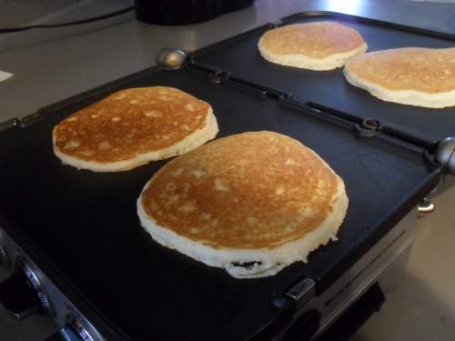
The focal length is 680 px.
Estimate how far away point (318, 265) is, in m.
0.372
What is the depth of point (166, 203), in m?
0.411
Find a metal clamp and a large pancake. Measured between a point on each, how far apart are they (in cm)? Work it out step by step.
Metal clamp: at (302, 291), depth ≈ 35.0 cm
Large pancake: at (245, 203), depth ≈ 40.3 cm
Offset in the image plane ≈ 5.1 cm
Depth offset = 40.3 - 35.0 = 5.3 cm
Total distance = sqrt(offset in the image plane^2 + depth offset^2) = sqrt(5.1^2 + 5.3^2) = 7.4 cm
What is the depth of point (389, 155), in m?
0.455
